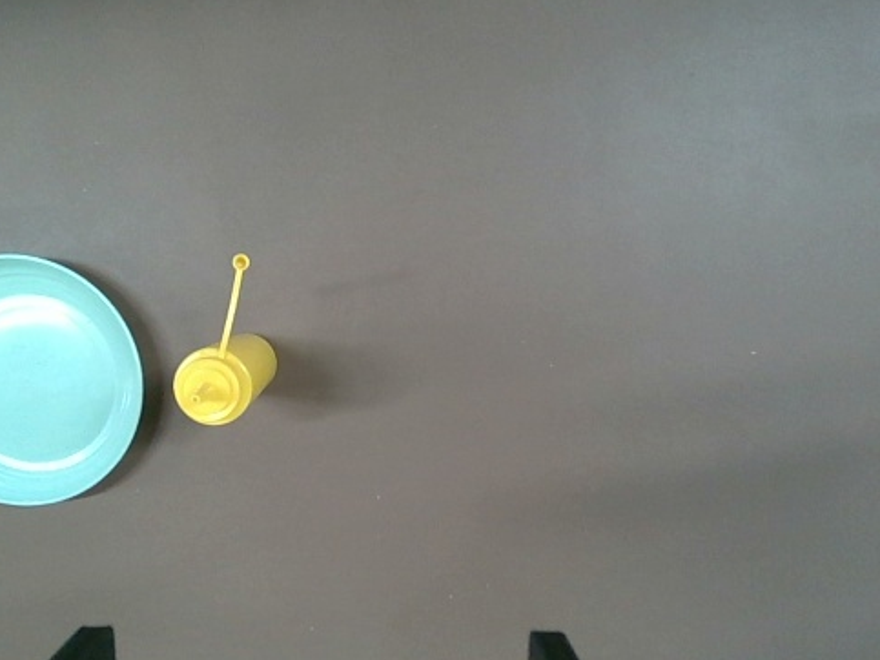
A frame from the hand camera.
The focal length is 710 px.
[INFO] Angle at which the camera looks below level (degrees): 84
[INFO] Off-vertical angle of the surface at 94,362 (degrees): 86
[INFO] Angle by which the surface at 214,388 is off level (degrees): 4
